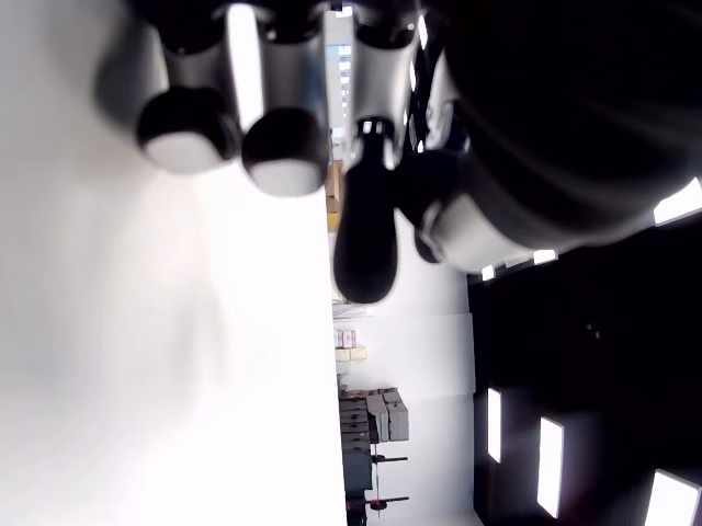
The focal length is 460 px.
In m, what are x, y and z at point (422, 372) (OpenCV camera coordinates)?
(0.590, 0.851, 3.557)

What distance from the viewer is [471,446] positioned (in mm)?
3495

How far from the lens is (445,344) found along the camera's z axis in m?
3.598

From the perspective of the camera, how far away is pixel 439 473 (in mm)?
3450

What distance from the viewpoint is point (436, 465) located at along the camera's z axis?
11.352 feet

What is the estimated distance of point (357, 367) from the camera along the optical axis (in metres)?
3.529

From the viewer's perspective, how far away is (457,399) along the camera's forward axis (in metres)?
3.539

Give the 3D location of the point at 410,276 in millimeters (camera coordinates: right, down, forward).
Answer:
(494, 93, 3649)

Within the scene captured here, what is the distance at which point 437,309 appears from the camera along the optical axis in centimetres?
364.1

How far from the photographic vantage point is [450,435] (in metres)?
3.499

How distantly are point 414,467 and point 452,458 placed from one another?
13.00 inches

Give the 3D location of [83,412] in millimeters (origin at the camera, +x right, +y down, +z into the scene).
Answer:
(-47, 27, 67)

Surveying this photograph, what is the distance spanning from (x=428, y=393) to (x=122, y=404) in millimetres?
3656

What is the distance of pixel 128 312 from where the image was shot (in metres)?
0.089
